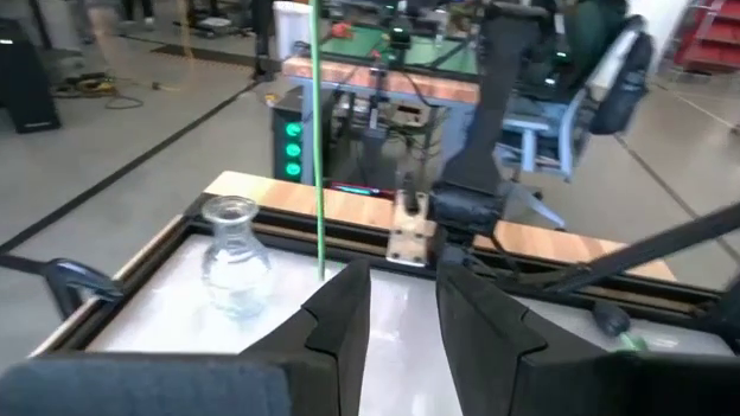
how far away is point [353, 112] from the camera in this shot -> 8.3 ft
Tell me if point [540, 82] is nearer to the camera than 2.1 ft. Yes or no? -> No
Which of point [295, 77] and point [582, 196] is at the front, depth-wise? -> Point [295, 77]
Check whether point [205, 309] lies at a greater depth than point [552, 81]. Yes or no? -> No
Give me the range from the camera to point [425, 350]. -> 1.4 ft
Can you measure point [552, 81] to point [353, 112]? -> 4.3 ft
